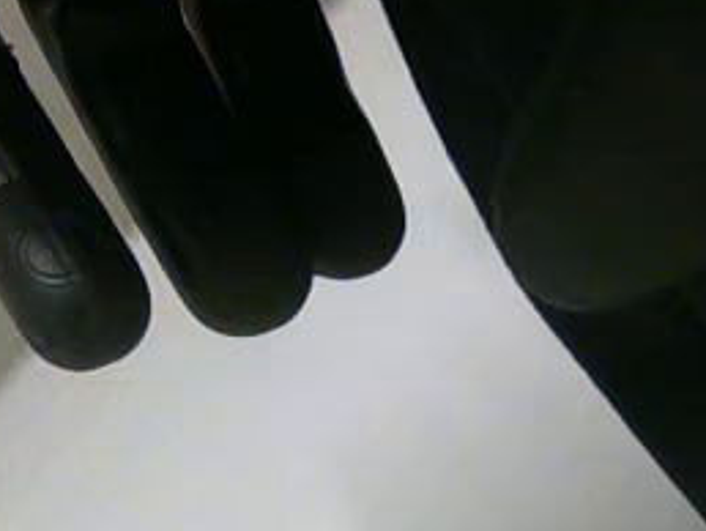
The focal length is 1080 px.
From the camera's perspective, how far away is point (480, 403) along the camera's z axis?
338mm

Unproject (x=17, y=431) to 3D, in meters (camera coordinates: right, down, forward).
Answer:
(-0.198, 0.098, 0.630)

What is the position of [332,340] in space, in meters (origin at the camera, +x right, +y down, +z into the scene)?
(-0.008, 0.031, 0.434)

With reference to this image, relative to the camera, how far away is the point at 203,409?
1.555 ft

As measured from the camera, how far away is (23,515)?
54.8 centimetres

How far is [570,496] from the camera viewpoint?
28.4 centimetres

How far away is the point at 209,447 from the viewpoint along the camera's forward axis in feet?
1.466

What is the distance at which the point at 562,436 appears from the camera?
0.991ft

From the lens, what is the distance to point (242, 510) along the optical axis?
15.62 inches

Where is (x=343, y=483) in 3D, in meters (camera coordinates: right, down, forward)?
(-0.003, 0.074, 0.362)

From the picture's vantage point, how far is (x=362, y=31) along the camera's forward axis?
0.642 meters

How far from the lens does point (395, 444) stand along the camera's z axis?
14.01 inches
